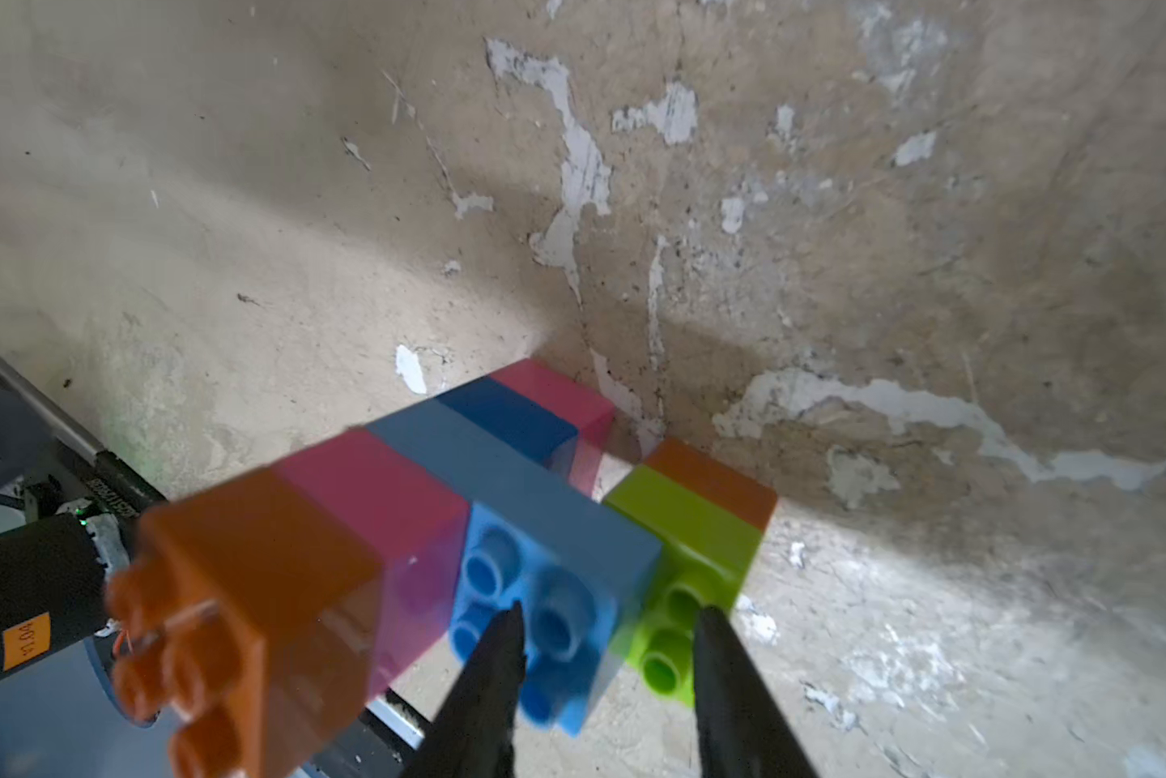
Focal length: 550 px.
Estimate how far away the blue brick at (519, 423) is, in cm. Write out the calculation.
Real size ≈ 3.3 cm
Edge pixels: (459, 386), (573, 456)
Size in pixels = sqrt((573 - 459)^2 + (456 - 386)^2) = 134 px
Depth = focal length * real size / size in pixels = 550 * 3.3 / 134 = 13.5 cm
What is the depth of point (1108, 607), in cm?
11.0
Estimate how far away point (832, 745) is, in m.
0.140
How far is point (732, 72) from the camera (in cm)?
12.8
